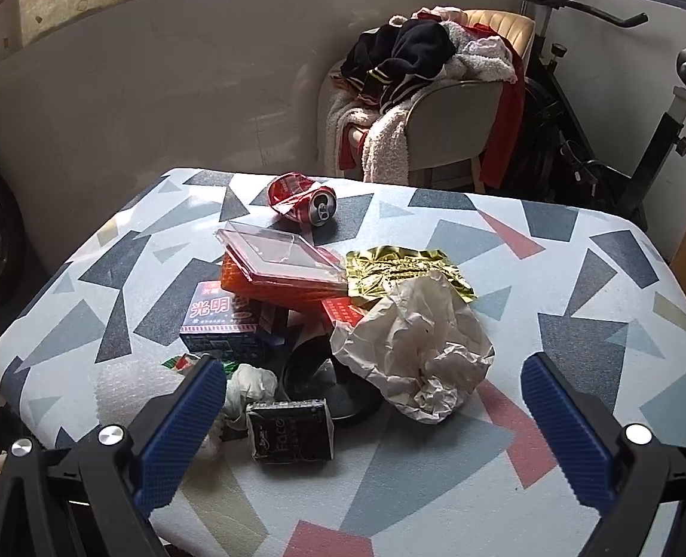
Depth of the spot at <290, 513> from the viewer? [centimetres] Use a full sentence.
The camera is separated from the spot at <290, 513> by 23.7 centimetres.
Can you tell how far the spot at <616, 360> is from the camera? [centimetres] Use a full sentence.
The spot at <616, 360> lies at roughly 29.6 centimetres from the camera.
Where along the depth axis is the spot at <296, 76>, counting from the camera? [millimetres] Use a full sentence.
The distance between the lens and the spot at <296, 76> is 1163 millimetres.
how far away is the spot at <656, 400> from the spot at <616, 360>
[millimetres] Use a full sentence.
The spot at <656, 400> lies at a distance from the spot at <616, 360> of about 65 millimetres.
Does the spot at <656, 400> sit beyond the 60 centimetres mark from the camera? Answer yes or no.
No.
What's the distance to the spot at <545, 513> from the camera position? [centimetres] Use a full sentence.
In this image, the depth of the spot at <545, 513> is roughly 20.5 centimetres.
